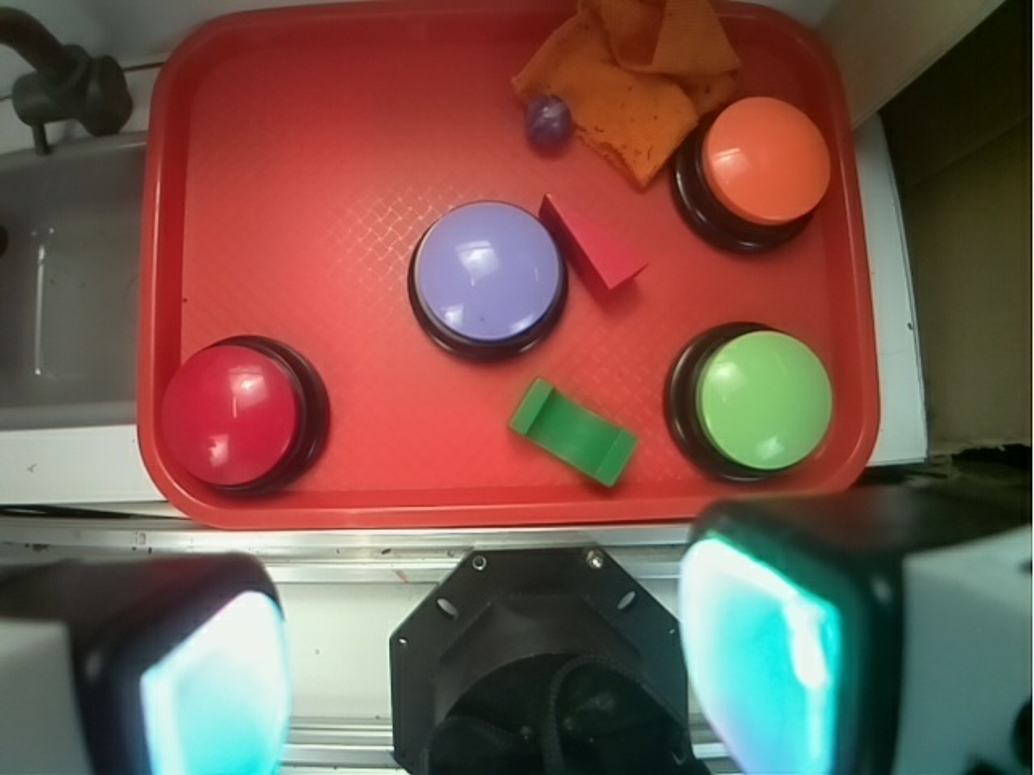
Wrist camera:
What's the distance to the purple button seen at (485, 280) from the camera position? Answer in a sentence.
Its depth is about 26.8 centimetres.
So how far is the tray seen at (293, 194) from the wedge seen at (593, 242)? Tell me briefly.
About 17.3 centimetres apart.
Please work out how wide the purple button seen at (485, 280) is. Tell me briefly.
8.1 centimetres, roughly.
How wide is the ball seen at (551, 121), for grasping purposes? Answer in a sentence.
It's about 2.6 centimetres across.
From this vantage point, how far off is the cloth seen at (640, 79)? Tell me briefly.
Close to 28.9 centimetres.
